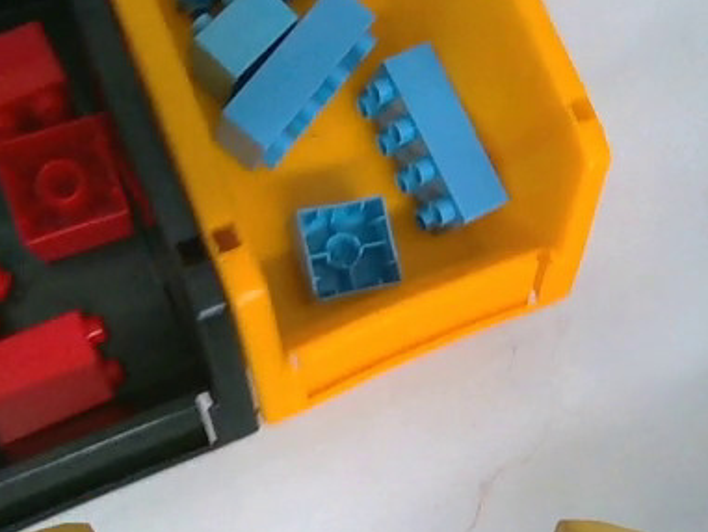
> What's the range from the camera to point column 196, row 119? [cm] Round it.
around 19 centimeters
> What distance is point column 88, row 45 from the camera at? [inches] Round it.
around 7 inches
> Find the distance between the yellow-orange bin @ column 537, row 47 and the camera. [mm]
around 223 millimeters
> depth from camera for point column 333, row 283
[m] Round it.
around 0.26 meters
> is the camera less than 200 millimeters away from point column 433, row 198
no
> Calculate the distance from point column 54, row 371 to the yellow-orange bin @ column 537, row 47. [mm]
around 181 millimeters
